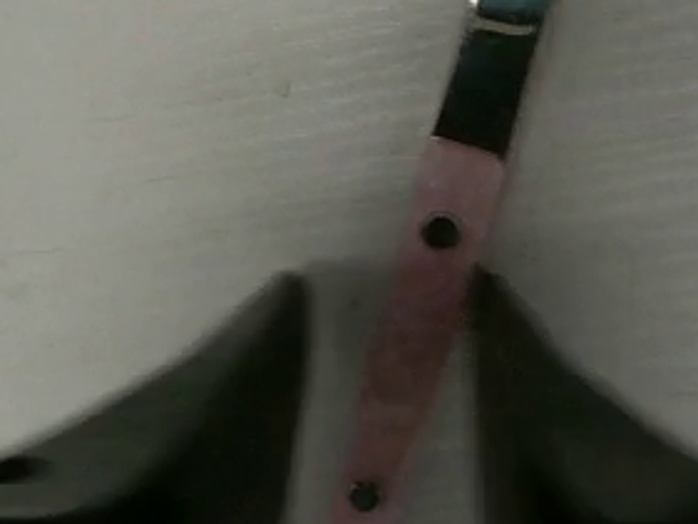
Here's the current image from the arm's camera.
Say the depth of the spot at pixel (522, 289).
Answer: About 149 mm.
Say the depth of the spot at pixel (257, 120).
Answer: About 147 mm.
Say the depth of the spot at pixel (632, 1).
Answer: About 131 mm.
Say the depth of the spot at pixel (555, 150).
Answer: About 140 mm.
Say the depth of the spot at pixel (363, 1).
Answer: About 138 mm.
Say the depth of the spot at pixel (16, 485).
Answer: About 73 mm.
